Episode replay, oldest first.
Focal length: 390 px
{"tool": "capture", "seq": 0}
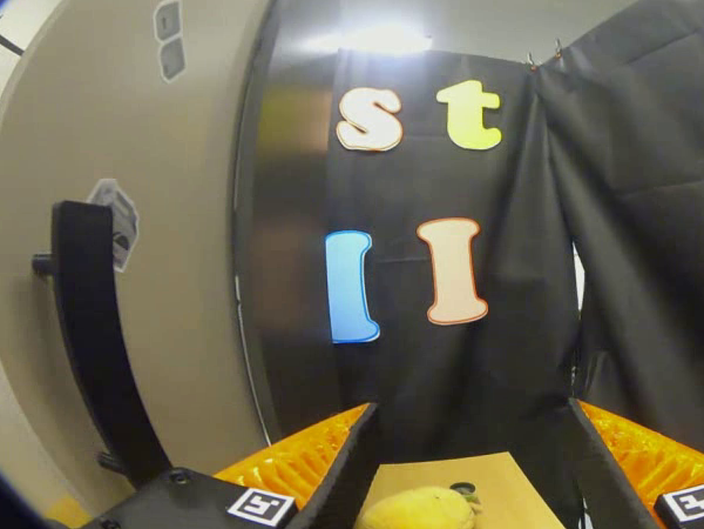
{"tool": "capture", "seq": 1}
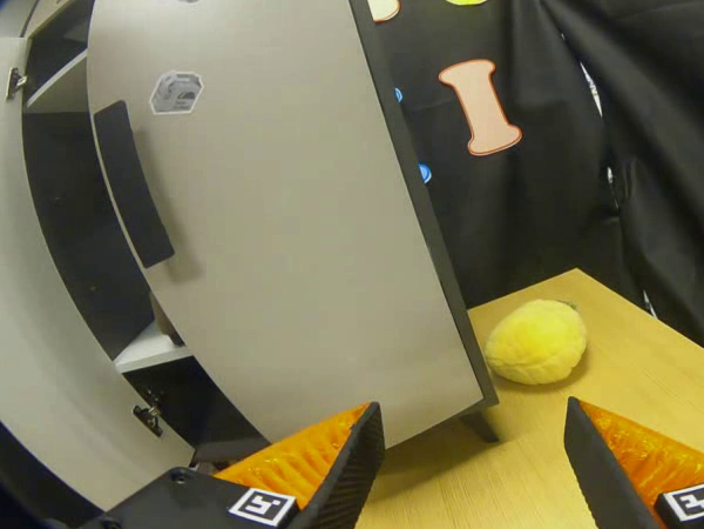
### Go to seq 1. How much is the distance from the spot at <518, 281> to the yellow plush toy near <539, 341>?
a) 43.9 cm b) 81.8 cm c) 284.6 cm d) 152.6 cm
a)

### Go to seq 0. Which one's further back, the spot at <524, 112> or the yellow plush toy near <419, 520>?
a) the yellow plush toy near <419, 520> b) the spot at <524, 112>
b)

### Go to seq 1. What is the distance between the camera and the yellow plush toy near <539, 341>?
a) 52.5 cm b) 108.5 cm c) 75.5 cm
a)

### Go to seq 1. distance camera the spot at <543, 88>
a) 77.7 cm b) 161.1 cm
a)

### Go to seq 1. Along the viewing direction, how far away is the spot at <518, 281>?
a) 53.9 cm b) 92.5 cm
b)

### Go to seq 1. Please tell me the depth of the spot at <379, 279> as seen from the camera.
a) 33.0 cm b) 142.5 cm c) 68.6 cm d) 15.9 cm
a)

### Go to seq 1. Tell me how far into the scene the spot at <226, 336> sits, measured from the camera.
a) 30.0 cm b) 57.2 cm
a)

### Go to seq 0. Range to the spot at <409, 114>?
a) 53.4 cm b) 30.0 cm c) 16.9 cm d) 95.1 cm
d)

